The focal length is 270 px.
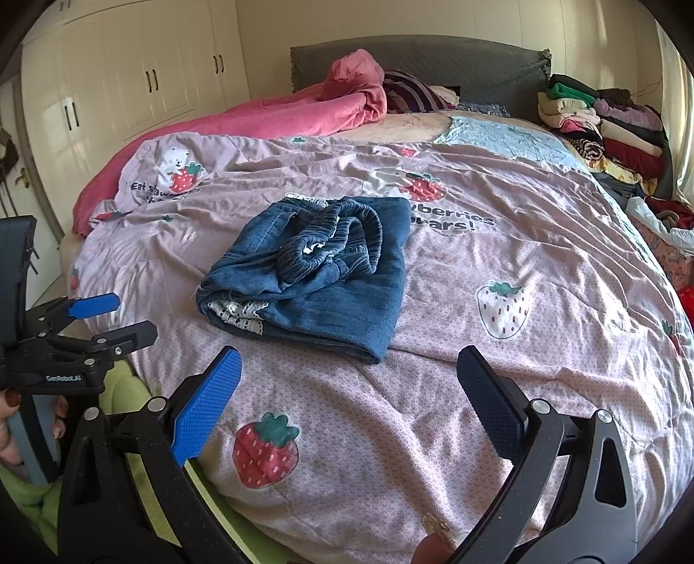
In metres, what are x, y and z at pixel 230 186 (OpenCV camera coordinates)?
(-0.243, -0.191, 0.502)

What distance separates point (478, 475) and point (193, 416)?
0.169 meters

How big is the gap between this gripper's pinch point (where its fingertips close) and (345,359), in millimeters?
81

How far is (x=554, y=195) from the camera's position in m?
0.387

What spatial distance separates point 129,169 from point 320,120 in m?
0.647

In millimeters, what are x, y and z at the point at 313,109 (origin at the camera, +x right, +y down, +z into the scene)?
(-117, -610, 834)

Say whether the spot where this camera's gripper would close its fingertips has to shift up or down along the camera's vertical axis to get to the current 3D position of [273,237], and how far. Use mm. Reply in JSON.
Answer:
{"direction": "up", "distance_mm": 78}

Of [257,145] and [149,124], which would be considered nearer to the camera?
[257,145]

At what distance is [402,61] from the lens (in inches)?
58.08

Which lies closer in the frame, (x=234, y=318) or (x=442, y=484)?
(x=442, y=484)

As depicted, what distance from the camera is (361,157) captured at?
522 mm

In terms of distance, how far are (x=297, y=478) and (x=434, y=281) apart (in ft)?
0.698

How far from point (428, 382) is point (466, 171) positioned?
0.407 m

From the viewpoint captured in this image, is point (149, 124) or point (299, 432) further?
point (149, 124)

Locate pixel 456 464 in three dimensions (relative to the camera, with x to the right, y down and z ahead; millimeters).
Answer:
(72, 122, 132)

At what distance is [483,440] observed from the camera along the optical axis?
0.457 feet

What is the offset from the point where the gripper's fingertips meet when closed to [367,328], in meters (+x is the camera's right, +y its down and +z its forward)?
(0.015, 0.001, 0.066)

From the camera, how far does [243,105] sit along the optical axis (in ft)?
4.162

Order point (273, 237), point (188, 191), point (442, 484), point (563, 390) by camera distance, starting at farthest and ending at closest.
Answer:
point (188, 191), point (273, 237), point (563, 390), point (442, 484)

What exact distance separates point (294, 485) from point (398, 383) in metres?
0.109

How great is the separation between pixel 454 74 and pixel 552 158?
4.227ft

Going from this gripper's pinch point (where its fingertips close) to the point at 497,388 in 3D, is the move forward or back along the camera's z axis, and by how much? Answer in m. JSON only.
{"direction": "back", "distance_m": 0.058}

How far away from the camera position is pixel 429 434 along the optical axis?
0.493 ft

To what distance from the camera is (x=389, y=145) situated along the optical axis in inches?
23.93

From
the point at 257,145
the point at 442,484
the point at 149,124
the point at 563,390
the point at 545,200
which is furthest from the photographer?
the point at 149,124

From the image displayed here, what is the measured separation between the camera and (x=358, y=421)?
16.7 cm

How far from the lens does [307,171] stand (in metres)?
0.497
